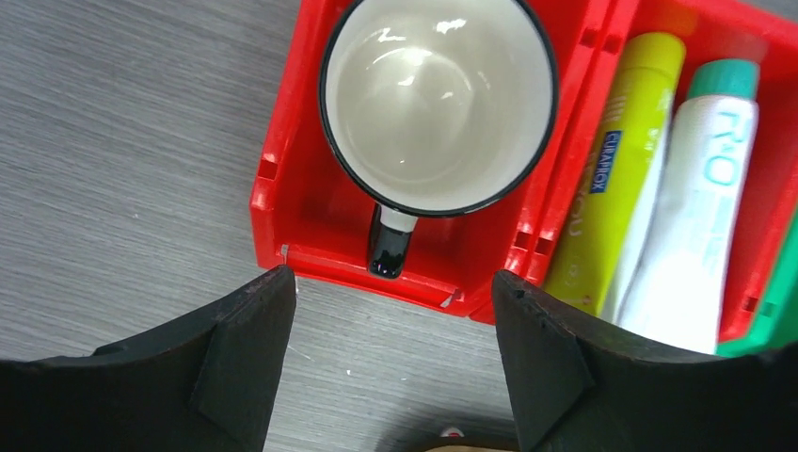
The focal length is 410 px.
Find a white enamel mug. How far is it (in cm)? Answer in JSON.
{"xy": [438, 77], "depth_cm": 15.5}
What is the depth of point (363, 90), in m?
0.149
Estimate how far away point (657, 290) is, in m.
0.198
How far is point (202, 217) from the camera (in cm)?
24.0
